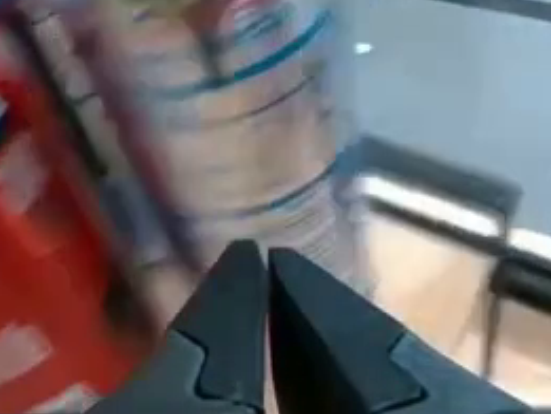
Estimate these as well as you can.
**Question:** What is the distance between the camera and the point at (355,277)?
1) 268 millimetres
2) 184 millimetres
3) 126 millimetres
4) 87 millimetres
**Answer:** 2) 184 millimetres

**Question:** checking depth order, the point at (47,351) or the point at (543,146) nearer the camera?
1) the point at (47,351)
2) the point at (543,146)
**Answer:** 1) the point at (47,351)

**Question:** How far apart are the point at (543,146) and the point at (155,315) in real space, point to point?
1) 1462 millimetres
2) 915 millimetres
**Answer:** 1) 1462 millimetres

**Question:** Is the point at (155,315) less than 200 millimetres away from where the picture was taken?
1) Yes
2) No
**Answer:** 1) Yes

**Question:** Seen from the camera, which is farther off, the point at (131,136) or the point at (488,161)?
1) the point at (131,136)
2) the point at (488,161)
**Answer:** 2) the point at (488,161)

